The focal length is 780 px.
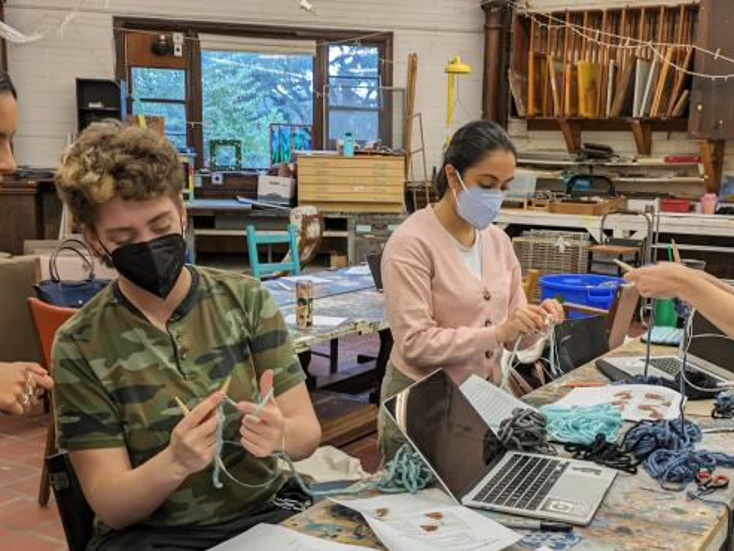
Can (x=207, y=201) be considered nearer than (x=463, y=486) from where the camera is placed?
No

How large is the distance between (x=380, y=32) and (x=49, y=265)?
5101 millimetres

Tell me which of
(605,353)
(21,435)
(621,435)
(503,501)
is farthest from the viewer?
(21,435)

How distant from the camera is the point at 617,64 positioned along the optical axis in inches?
301

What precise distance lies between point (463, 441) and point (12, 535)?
6.92ft

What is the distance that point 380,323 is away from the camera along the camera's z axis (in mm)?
3550

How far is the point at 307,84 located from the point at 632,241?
12.4ft

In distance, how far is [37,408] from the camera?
445cm

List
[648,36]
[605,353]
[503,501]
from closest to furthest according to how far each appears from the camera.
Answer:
[503,501]
[605,353]
[648,36]

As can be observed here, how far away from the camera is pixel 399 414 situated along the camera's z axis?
1.59 m

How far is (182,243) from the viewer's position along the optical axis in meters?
1.56

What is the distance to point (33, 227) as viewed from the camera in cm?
701

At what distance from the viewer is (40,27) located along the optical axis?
776 centimetres

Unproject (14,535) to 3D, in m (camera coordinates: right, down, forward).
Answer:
(-1.35, 1.00, 2.96)

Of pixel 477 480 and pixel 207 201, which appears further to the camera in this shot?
pixel 207 201

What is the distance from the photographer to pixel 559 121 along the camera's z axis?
801 cm

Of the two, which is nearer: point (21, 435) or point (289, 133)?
point (21, 435)

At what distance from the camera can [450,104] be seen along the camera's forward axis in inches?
328

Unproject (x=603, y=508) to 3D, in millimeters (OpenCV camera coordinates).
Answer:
(470, 463, 1566)

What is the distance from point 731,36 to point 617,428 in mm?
6154

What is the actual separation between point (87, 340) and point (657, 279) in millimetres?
1153

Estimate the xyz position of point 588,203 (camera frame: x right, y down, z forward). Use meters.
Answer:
(2.02, -0.66, 7.17)

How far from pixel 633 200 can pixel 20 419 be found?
5.76 m
